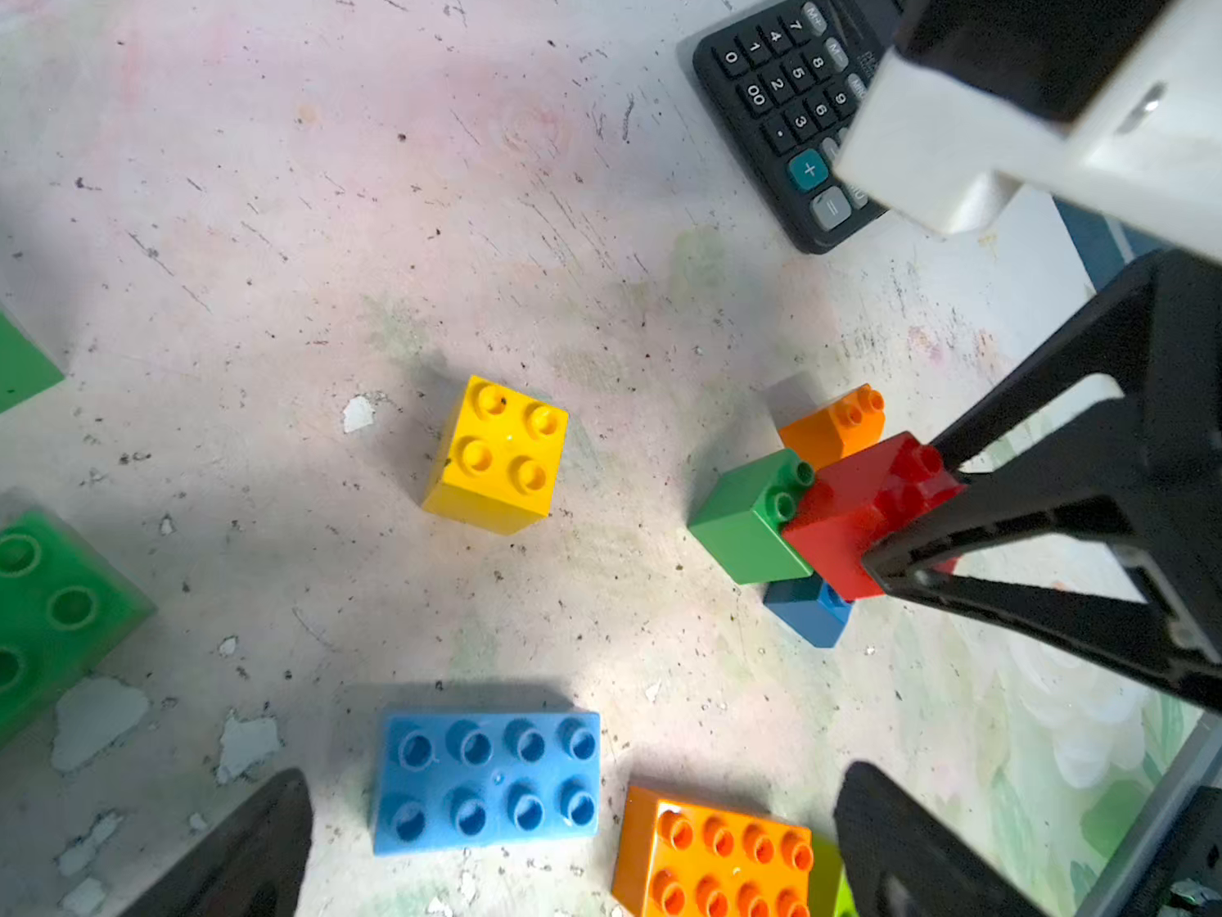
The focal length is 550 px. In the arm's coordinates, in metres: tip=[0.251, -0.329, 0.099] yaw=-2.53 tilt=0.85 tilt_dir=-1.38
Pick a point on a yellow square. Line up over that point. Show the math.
Yellow square: pixel (497, 464)
Spot straight below the gripper: (477, 724)
Error right in the picture ≈ -0.002 m
Error up in the picture ≈ 0.063 m
Picture right, in the arm's axes = (cos(yaw), sin(yaw)) = (cos(-2.53), sin(-2.53)) = (-0.819, -0.574)
Picture up, in the arm's axes = (-sin(yaw), cos(yaw)) = (0.574, -0.819)
Move = error right × picture right + error up × picture up = -0.002 × (-0.819, -0.574) + 0.063 × (0.574, -0.819) = (0.038, -0.050) m
Goal = tip + move = (0.251, -0.329) + (0.038, -0.050) = (0.289, -0.379) m
Length of the move = √(0.038² + (-0.050)²) = 0.063 m
Lined up already (within 0.02 m)? 0.063 ≥ 0.02, so no
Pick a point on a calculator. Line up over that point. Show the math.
Calculator: pixel (786, 69)
Spot straight below the gripper: (477, 724)
Error right in the picture ≈ 0.148 m
Error up in the picture ≈ 0.282 m
Picture right, in the arm's axes = (cos(yaw), sin(yaw)) = (cos(-2.53), sin(-2.53)) = (-0.819, -0.574)
Picture up, in the arm's axes = (-sin(yaw), cos(yaw)) = (0.574, -0.819)
Move = error right × picture right + error up × picture up = 0.148 × (-0.819, -0.574) + 0.282 × (0.574, -0.819) = (0.041, -0.316) m
Goal = tip + move = (0.251, -0.329) + (0.041, -0.316) = (0.292, -0.645) m
Length of the move = √(0.041² + (-0.316)²) = 0.319 m
Lined up already (within 0.02 m)? 0.319 ≥ 0.02, so no
